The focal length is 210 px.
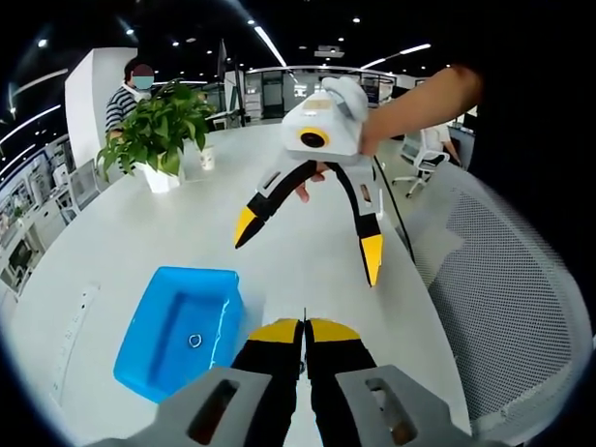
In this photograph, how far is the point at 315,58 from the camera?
14.350ft

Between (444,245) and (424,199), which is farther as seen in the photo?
(424,199)

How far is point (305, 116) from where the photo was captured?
0.158 metres

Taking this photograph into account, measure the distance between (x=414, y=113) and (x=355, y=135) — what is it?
13.8 cm

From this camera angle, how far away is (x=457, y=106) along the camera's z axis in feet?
0.635

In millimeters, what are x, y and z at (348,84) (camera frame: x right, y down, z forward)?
(46, -127, 152)

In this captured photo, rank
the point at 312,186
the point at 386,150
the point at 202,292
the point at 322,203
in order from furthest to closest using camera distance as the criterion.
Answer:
the point at 386,150
the point at 312,186
the point at 322,203
the point at 202,292

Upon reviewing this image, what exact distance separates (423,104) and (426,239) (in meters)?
0.220

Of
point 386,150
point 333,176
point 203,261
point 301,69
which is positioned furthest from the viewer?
point 301,69

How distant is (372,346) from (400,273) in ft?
0.416

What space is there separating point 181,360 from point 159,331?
0.051 m

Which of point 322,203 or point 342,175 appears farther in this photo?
point 322,203

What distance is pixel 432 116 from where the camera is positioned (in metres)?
0.217

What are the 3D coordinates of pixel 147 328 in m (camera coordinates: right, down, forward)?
(-0.182, 0.125, 0.171)

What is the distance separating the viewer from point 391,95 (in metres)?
3.950

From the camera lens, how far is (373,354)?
178 millimetres

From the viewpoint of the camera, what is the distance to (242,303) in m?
0.237

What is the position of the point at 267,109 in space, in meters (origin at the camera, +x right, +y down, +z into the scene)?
(-0.912, -3.368, 5.350)

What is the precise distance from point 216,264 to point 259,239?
3.47 inches

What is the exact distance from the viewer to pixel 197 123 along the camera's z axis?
1.531 ft

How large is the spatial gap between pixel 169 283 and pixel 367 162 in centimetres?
29.5

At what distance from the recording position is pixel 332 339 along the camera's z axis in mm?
81

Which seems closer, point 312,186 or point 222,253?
point 222,253
